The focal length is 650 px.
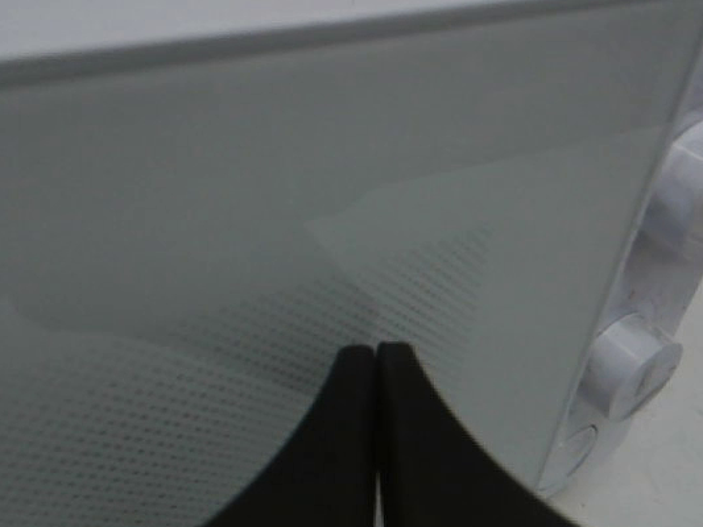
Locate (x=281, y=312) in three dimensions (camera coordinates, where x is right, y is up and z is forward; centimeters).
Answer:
(-1.2, -0.9, 11.6)

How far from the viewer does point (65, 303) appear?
0.09m

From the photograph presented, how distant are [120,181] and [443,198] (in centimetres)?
6.0

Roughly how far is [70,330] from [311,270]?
0.04 m

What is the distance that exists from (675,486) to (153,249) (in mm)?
305

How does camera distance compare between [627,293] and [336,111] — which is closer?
[336,111]

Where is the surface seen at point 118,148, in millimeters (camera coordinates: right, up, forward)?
(-30, 15, 86)

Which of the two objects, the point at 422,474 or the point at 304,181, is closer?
the point at 422,474

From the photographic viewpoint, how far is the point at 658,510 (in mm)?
303

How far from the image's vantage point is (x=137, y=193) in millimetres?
91

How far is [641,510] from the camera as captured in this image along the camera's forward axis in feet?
0.99

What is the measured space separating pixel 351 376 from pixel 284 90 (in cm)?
4.5

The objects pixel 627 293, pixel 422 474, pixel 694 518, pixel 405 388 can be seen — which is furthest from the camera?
pixel 694 518

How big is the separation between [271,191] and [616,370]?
0.16 m

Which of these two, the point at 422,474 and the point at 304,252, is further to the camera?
the point at 304,252

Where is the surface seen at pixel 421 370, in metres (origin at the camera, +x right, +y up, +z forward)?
(0.011, -0.017, 0.105)

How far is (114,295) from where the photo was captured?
9.7 centimetres

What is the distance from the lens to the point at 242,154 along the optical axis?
96mm

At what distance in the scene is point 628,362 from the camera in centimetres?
21.2

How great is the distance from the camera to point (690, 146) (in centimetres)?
18.3

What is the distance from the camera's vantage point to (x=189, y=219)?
97mm

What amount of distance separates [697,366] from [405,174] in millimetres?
327

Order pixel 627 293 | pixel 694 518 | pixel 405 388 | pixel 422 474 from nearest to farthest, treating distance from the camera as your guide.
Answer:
1. pixel 422 474
2. pixel 405 388
3. pixel 627 293
4. pixel 694 518
